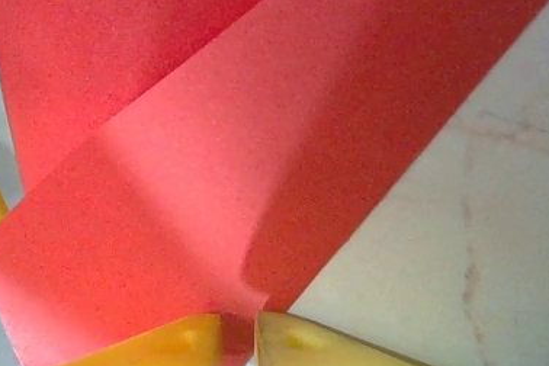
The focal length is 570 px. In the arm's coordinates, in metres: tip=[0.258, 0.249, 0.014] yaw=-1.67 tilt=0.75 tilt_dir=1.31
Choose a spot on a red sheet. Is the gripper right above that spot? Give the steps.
Red sheet: at (212, 196)
Where the gripper would land: (239, 342)
Gap right in the picture ≈ -0.004 m
Gap up in the picture ≈ 0.027 m
Picture right, in the arm's axes = (cos(yaw), sin(yaw)) = (cos(-1.67), sin(-1.67)) = (-0.099, -0.995)
Picture up, in the arm's axes = (-sin(yaw), cos(yaw)) = (0.995, -0.099)
Move = gap right · picture right + gap up · picture up = -0.004 · (-0.099, -0.995) + 0.027 · (0.995, -0.099) = (0.027, 0.001) m
New position = tip + move = (0.258, 0.249) + (0.027, 0.001) = (0.285, 0.250) m
Length of the move = √(0.027² + 0.001²) = 0.027 m
Lined up (within 0.02 m)? 0.027 ≥ 0.02, so no
